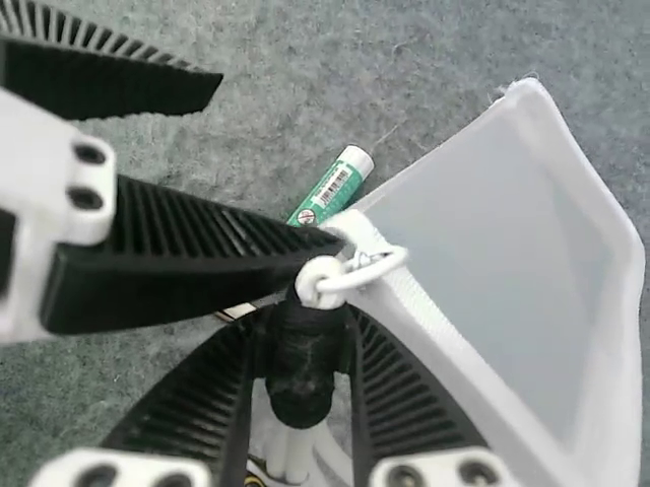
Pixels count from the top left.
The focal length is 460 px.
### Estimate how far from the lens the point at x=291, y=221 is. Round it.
25 cm

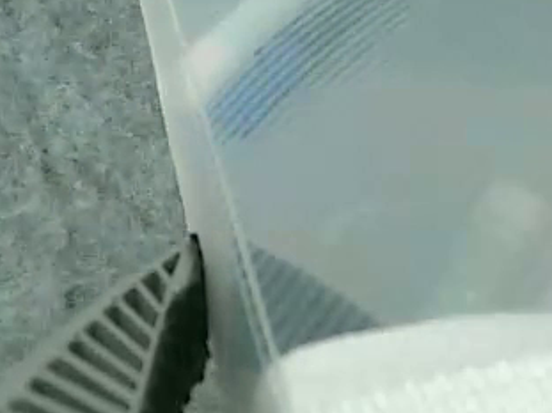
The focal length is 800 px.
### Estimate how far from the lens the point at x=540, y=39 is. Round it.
22 cm

